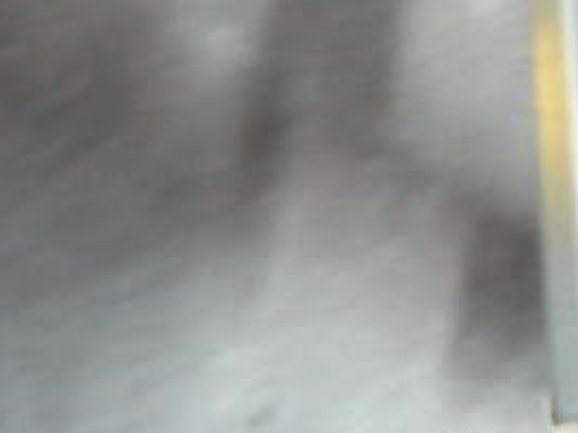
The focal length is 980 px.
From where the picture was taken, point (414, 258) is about 9 in away.
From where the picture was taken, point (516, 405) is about 10 in away.
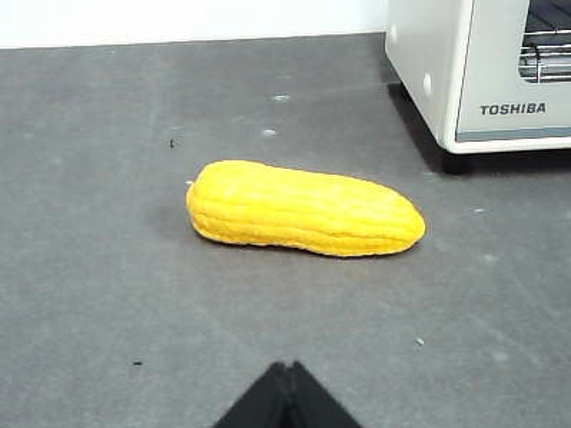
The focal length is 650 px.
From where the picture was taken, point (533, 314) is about 13 in away.
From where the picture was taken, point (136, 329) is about 12 in away.
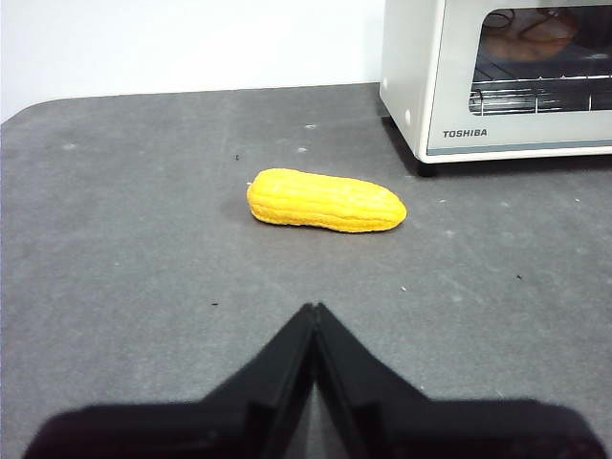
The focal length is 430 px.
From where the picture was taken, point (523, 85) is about 15 in away.
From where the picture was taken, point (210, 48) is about 27 in away.
